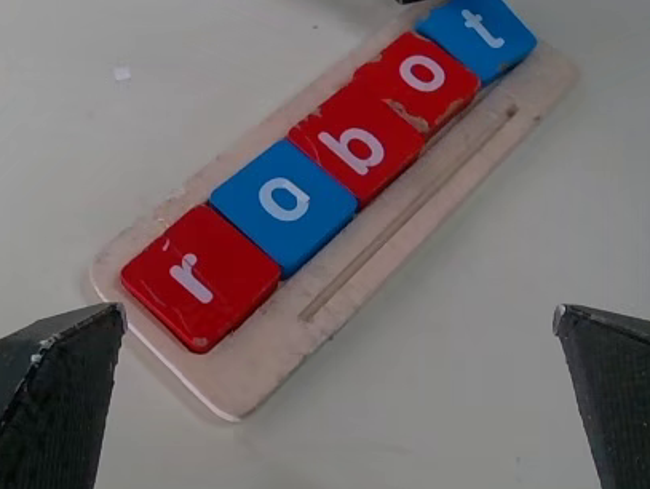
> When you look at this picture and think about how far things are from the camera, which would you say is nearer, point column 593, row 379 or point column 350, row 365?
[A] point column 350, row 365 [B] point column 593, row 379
B
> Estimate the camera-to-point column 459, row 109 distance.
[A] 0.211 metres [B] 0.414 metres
A
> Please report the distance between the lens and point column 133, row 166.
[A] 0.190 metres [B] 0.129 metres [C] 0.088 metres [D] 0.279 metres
A
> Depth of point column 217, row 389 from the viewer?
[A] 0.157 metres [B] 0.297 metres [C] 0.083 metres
A
